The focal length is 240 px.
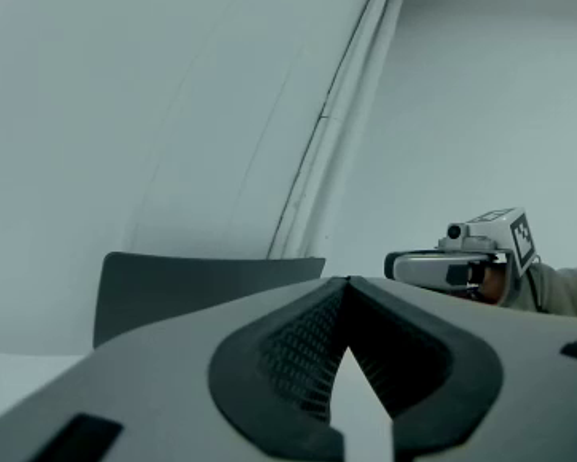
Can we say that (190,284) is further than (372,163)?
No

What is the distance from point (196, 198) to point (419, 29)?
4.705 feet

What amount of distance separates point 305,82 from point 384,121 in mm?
472

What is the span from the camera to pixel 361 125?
102.9cm

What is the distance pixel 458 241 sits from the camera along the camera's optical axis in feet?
0.813

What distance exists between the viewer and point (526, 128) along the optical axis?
25.42 inches

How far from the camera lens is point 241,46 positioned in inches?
22.04

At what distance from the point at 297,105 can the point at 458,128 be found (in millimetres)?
738

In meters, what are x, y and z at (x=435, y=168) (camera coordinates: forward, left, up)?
(0.893, -0.641, 0.252)

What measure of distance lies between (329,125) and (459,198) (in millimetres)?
656

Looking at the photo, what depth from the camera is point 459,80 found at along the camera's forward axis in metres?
0.801

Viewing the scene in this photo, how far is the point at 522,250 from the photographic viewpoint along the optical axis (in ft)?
0.631

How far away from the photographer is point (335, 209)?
3.515 feet

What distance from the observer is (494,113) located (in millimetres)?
724

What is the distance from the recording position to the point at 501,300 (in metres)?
0.193

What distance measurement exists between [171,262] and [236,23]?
62.6 centimetres

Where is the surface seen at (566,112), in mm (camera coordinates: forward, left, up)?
(517, -1200, 433)

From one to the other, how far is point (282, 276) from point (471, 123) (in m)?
1.016

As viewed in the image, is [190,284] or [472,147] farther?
[472,147]

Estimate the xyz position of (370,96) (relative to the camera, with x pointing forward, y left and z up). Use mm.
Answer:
(1005, -392, 659)

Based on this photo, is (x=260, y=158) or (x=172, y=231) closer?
(x=172, y=231)
